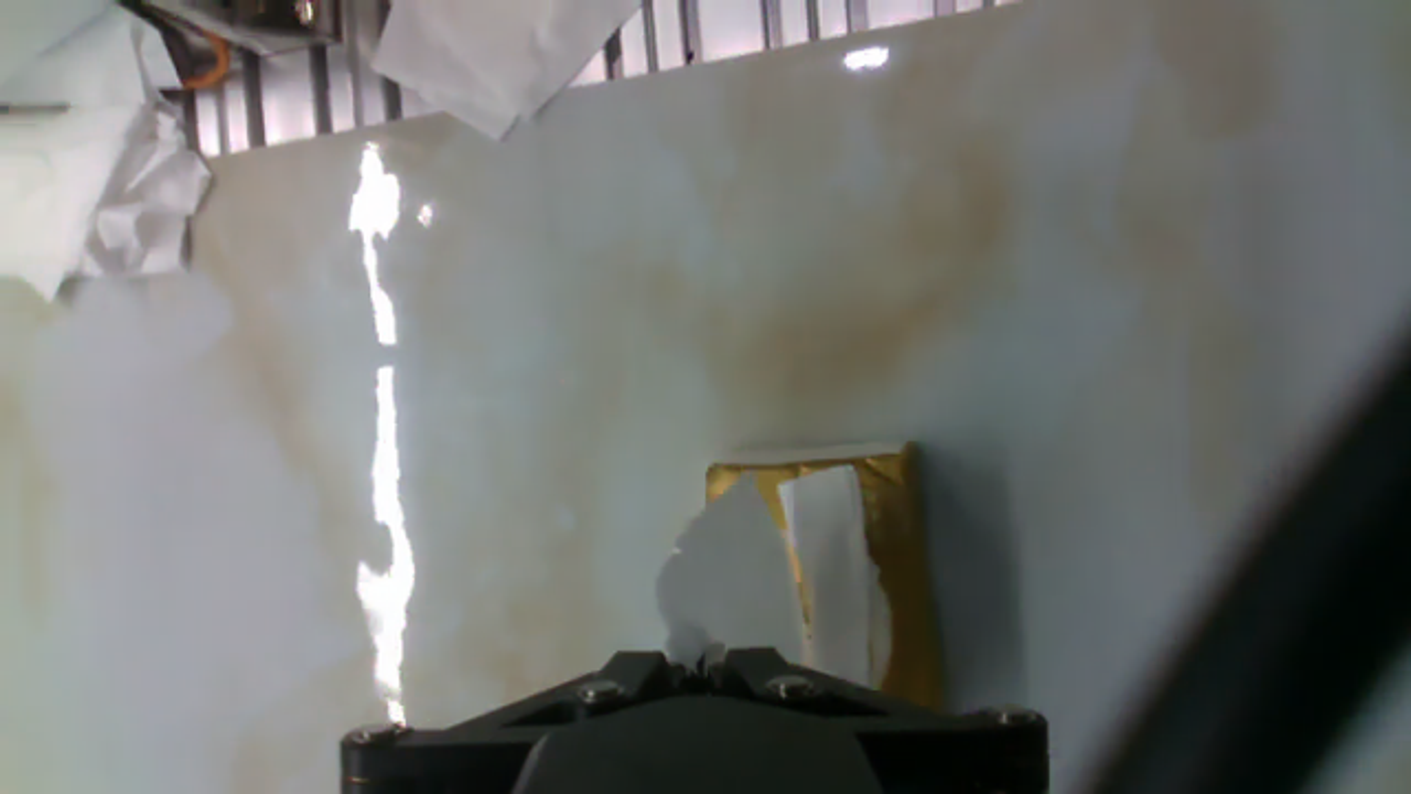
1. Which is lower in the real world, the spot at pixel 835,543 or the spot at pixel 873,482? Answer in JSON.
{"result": "spot at pixel 873,482"}
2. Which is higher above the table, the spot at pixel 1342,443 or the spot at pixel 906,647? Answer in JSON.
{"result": "spot at pixel 906,647"}
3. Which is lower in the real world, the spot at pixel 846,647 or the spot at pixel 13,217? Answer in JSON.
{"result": "spot at pixel 13,217"}
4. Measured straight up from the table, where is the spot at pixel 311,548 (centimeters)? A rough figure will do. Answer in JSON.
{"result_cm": 0}
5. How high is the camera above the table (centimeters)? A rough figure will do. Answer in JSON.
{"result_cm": 47}
